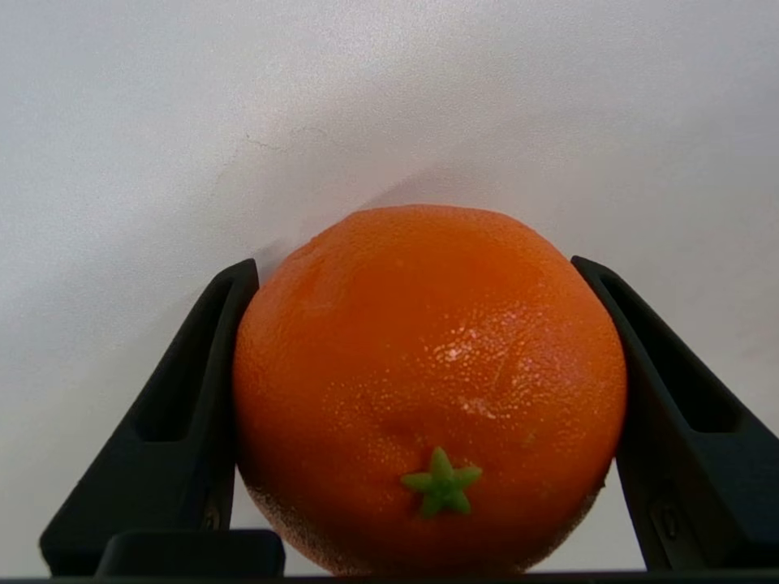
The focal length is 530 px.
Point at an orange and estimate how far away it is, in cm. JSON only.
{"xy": [427, 351], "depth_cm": 7.1}
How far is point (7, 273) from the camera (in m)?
0.129
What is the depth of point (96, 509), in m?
0.065
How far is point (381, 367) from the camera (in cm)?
7.1
